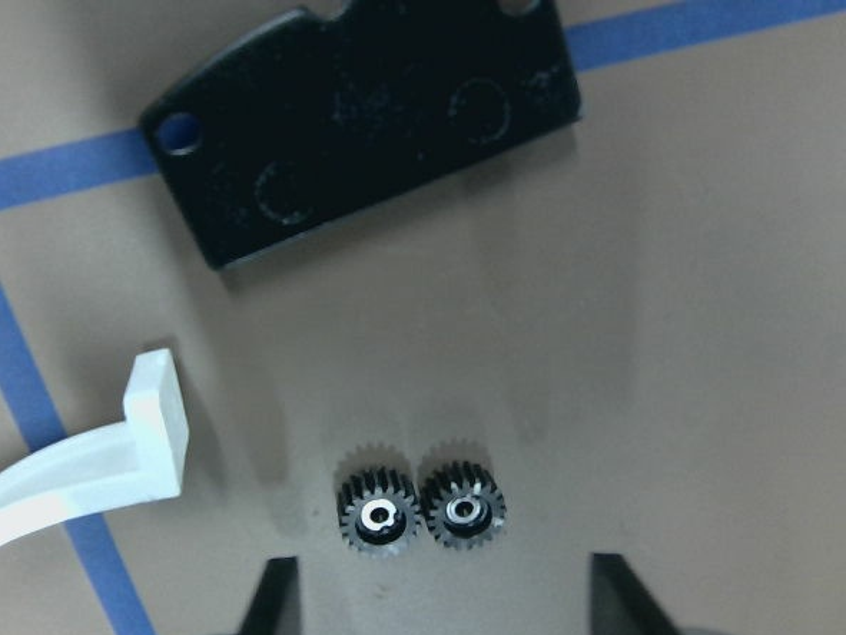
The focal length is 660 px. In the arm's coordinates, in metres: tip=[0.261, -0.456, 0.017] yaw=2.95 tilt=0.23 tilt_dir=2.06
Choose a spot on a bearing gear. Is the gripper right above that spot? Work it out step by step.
Bearing gear: at (463, 498)
Where the gripper would land: (427, 539)
Gap right in the image ≈ 0.010 m
Gap up in the image ≈ 0.011 m
Image right, in the arm's axes = (cos(yaw), sin(yaw)) = (cos(2.95), sin(2.95)) = (-0.982, 0.190)
Image up, in the arm's axes = (-sin(yaw), cos(yaw)) = (-0.190, -0.982)
Move = gap right × image right + gap up × image up = 0.010 × (-0.982, 0.190) + 0.011 × (-0.190, -0.982) = (-0.012, -0.009) m
Target = tip + move = (0.261, -0.456) + (-0.012, -0.009) = (0.249, -0.465) m
Length of the move = √((-0.012)² + (-0.009)²) = 0.015 m
Lined up (within 0.02 m)? 0.015 < 0.02, so yes
